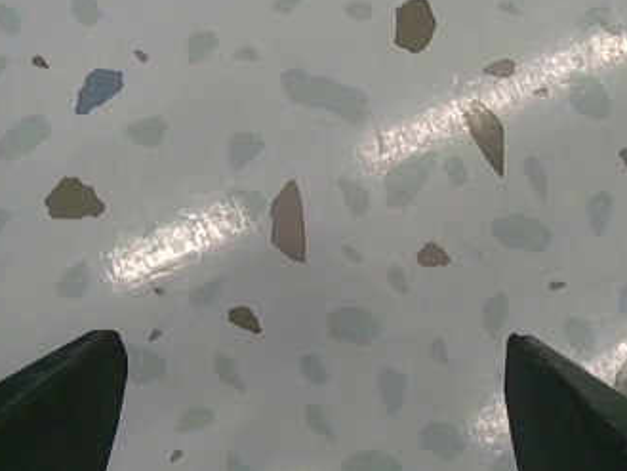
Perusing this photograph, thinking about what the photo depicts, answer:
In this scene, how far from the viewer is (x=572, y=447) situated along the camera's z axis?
0.105 metres

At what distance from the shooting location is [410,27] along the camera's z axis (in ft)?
0.827

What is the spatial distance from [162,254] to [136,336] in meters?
0.029

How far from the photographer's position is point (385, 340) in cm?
25.5

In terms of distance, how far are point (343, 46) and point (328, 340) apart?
10.0 centimetres

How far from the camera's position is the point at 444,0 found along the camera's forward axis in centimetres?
25.2

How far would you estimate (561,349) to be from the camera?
9.96 inches

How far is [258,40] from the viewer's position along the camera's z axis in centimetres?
25.4

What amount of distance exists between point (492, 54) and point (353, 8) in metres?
0.050

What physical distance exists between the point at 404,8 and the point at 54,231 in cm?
14.2

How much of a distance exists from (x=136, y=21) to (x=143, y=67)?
1.6cm

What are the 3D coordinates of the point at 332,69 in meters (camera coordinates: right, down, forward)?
(0.007, -0.057, 0.253)

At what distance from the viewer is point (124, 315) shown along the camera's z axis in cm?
25.7

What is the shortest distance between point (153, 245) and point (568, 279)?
0.143 metres

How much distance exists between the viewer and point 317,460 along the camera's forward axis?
25.6cm

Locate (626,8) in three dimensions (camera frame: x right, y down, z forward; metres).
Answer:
(0.108, -0.078, 0.250)

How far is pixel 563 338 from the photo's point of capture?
25.3 centimetres

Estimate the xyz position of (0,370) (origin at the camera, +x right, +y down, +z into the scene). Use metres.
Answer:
(-0.106, 0.046, 0.258)
